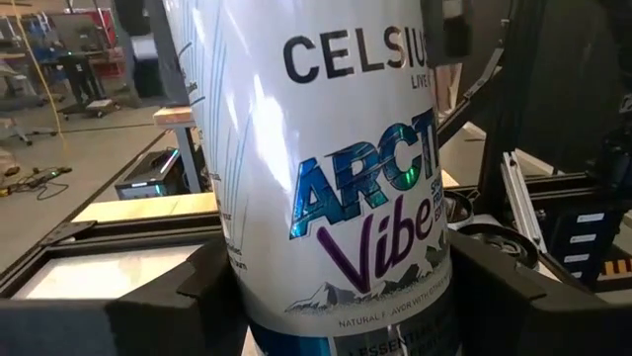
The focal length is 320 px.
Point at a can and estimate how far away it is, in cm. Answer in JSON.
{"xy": [306, 69], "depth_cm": 5.8}
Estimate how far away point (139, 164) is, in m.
1.81
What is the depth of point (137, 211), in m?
0.64
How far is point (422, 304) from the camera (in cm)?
6.9
